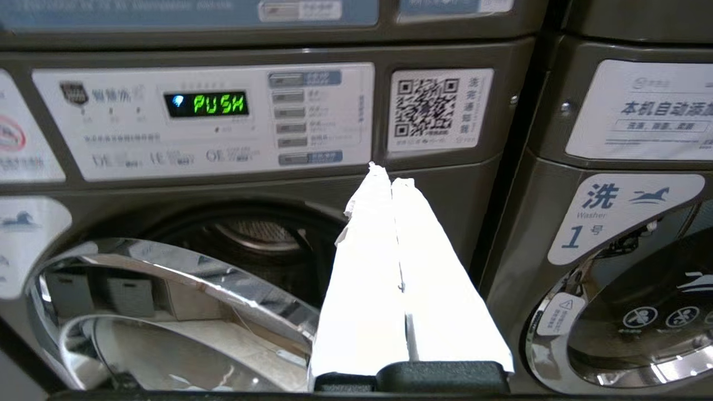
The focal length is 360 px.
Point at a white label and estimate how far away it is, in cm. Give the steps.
Position in the image: (439, 96)
Opposite edges: (390, 110), (485, 109)
Apparent size = √((485 − 390)² + (110 − 109)²) = 95 px
True size ≈ 9.7 cm
Depth = focal length × true size ÷ apparent size = 360 × 9.7 ÷ 95 = 36.8 cm
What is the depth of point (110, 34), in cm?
27.1
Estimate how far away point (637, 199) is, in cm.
41.5
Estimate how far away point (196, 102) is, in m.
0.305
